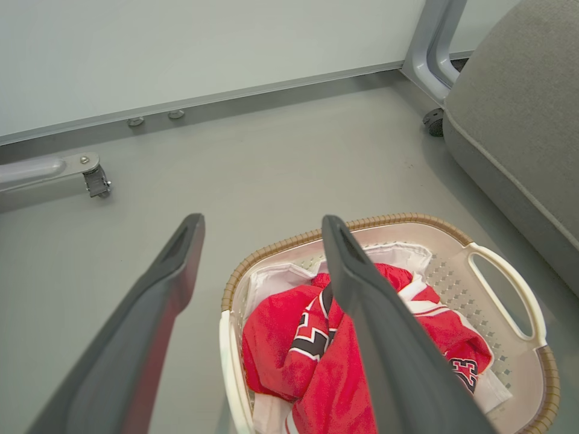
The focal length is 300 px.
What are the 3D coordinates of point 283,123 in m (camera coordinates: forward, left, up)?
(0.726, 0.016, 0.227)

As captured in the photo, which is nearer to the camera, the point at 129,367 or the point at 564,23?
the point at 129,367

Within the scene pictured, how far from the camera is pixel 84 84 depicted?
525mm

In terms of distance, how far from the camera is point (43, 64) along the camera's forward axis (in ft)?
1.550

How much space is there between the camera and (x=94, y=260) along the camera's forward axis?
0.478m

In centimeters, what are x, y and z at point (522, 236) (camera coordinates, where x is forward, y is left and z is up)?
(56.2, -41.8, -3.6)

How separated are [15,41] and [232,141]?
42.4 centimetres

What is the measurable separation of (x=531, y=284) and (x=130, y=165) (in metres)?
0.792

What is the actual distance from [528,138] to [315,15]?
43.6 cm

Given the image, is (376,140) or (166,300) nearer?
(166,300)

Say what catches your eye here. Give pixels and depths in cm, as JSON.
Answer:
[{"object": "clothing", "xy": [284, 337], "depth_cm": 27.0}]

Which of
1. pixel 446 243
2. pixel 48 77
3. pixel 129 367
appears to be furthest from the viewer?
pixel 48 77

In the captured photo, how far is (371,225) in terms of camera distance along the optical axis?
1.268ft

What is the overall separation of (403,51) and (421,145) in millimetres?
242

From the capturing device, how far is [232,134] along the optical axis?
0.693 m

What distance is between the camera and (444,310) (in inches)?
13.60

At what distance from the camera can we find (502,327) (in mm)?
334

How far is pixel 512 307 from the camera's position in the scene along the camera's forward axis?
19.08 inches
